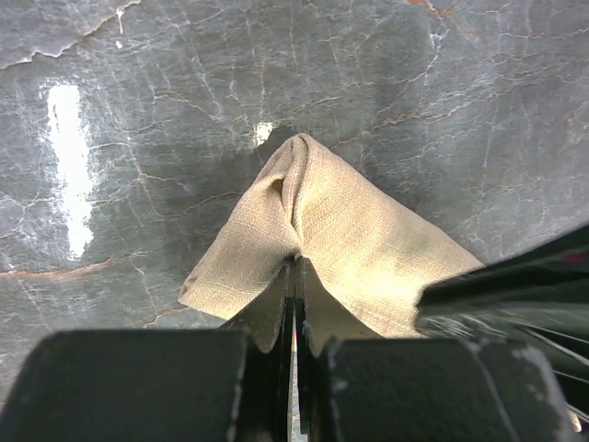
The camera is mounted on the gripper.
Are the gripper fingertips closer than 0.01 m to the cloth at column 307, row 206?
Nope.
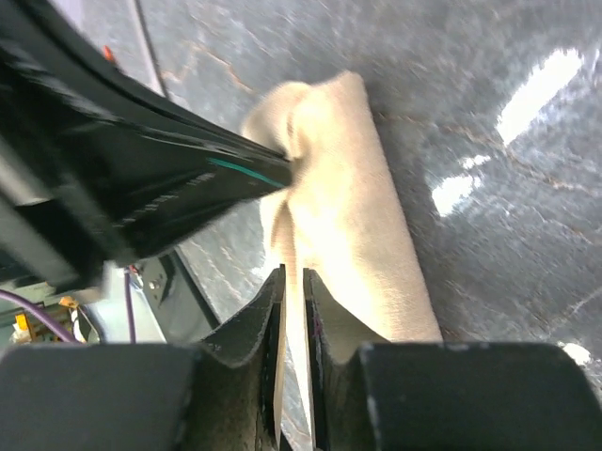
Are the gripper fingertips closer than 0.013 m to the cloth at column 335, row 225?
Nope.
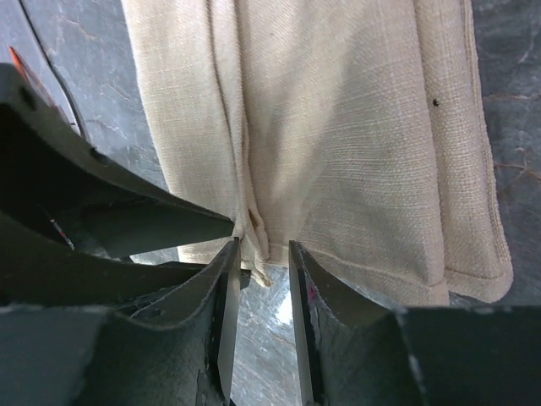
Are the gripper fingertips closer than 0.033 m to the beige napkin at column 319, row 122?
Nope.
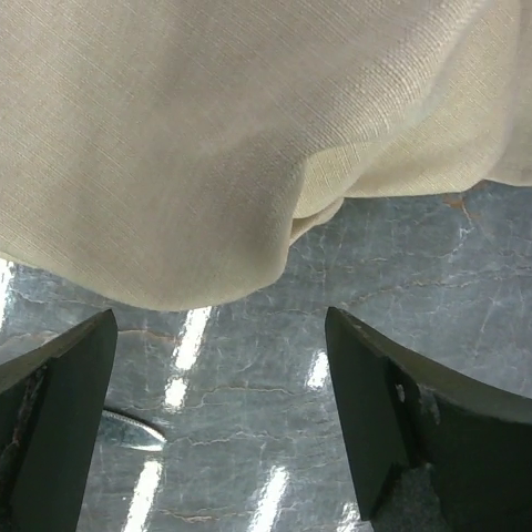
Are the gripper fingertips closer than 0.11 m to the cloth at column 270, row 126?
Yep.
